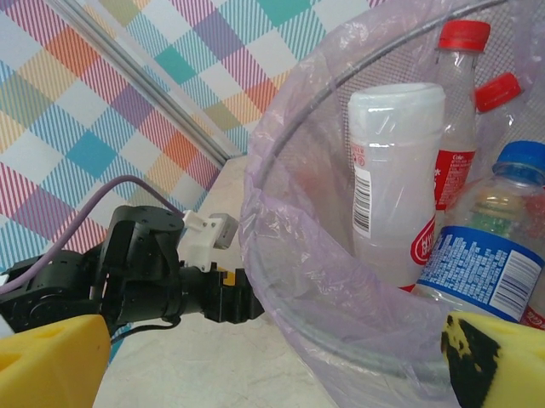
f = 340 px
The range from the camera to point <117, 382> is 27.3 in.
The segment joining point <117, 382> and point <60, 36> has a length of 30.9 in.
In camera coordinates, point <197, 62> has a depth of 30.9 in.
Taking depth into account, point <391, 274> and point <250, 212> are 4.1 in apart.
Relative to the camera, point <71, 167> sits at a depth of 30.2 in.
